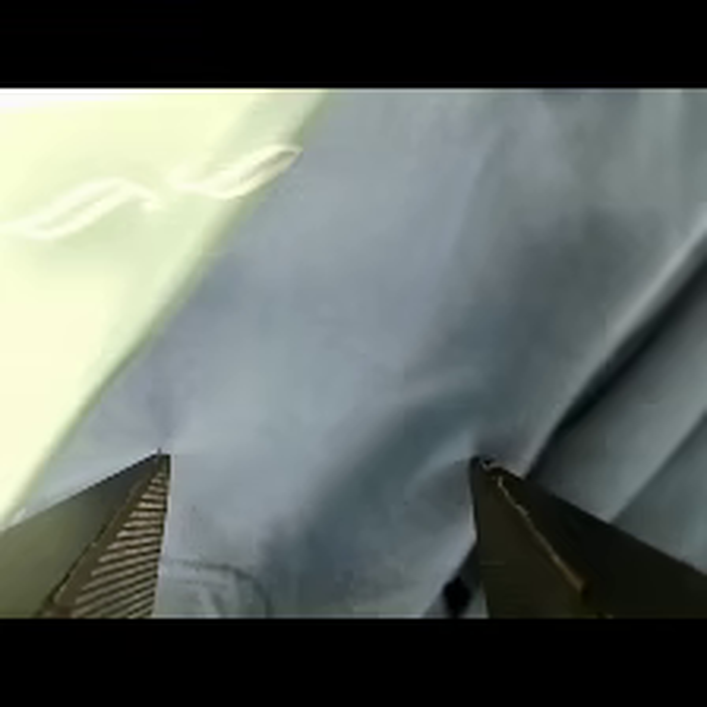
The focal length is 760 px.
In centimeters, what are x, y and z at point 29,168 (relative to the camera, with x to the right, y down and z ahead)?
(-5.4, -3.6, 13.7)

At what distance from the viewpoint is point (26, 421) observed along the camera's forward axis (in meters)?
0.17

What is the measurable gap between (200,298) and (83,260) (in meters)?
0.03

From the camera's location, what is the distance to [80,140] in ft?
0.45

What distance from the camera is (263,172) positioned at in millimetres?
157

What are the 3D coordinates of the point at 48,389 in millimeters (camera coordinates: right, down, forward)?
(-60, 5, 163)

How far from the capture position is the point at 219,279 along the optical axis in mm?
166

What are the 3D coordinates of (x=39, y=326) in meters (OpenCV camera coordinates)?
(-0.059, -0.008, 0.154)

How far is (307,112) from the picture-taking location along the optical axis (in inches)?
6.04

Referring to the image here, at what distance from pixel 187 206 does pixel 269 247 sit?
0.068 ft

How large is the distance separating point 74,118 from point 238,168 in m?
0.03

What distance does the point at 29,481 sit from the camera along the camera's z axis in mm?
173

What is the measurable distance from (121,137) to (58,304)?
36 millimetres

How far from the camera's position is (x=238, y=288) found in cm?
16.9

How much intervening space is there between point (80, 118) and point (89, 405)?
0.06 m

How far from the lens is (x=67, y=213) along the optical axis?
0.14 metres

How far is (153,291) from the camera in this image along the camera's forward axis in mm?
161

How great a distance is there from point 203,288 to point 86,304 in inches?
0.98
